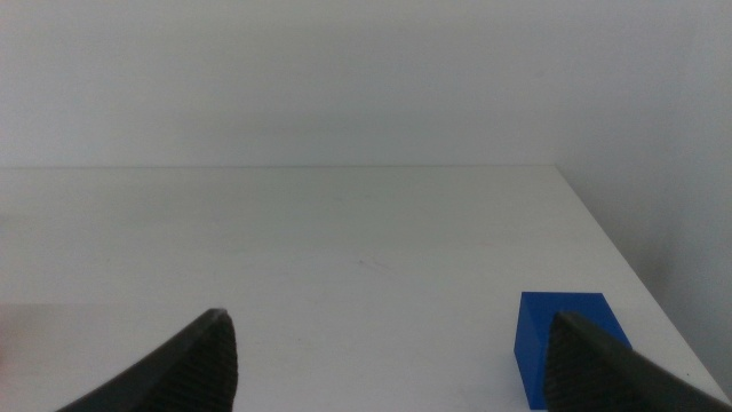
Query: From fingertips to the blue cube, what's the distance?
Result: 22.5cm
